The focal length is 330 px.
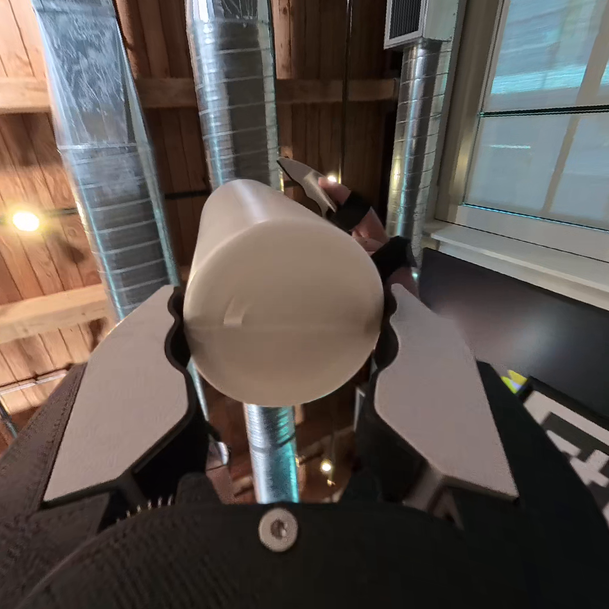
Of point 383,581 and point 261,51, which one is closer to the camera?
point 383,581

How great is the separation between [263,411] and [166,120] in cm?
234.7

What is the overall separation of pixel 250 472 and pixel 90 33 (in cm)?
410.4

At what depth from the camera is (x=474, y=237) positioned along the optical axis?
2823mm

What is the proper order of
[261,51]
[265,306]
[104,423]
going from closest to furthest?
[104,423], [265,306], [261,51]

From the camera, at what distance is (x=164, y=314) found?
10.3cm

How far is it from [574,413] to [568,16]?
8.995 feet

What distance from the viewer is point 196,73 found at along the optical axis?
1695mm

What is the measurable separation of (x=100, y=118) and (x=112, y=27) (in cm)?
38.8

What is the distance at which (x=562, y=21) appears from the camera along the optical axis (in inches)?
86.88

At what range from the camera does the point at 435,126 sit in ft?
7.98

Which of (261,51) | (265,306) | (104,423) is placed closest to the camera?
(104,423)

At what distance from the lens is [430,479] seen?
0.06 meters

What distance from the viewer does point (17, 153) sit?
1871mm

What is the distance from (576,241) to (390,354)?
9.804ft

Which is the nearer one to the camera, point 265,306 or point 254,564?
point 254,564

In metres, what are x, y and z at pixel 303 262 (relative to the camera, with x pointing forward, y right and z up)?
(0.105, -0.001, 0.014)

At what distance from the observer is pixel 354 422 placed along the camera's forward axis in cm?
439.7

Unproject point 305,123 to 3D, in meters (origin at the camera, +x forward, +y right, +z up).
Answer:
(2.705, 0.001, 1.500)

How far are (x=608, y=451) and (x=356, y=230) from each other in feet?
2.47

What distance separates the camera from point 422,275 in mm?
1692

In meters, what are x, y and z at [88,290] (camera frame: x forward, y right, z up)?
(2.326, -1.596, 0.108)

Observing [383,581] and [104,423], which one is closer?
[383,581]
